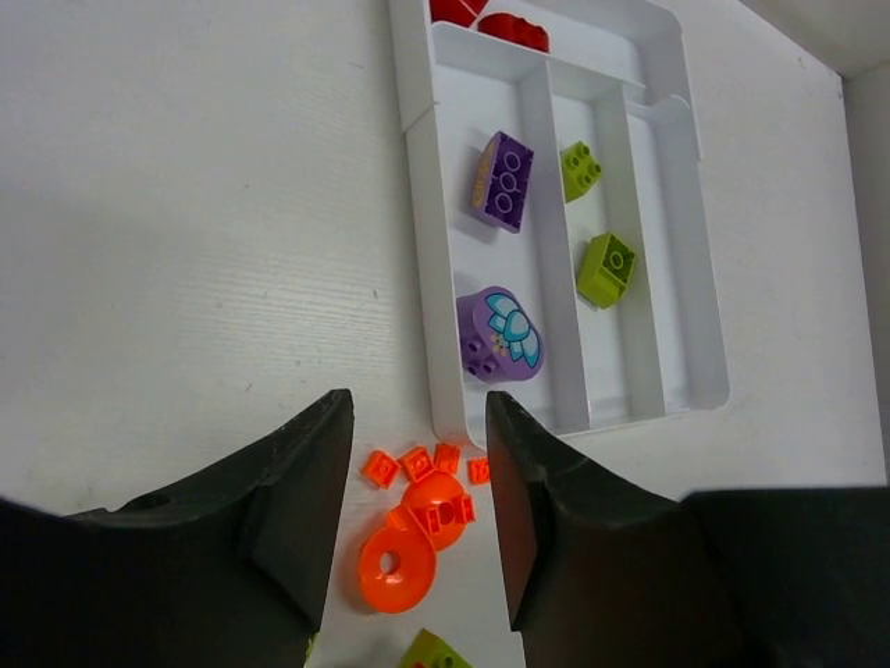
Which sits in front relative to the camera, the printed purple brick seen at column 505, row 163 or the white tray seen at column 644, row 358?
The printed purple brick is nearer.
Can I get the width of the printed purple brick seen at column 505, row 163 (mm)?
I'd put it at 37 mm.
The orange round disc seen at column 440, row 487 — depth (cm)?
The camera is 32.6 cm from the orange round disc seen at column 440, row 487.
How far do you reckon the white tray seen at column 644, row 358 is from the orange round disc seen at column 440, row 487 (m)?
approx 0.195 m
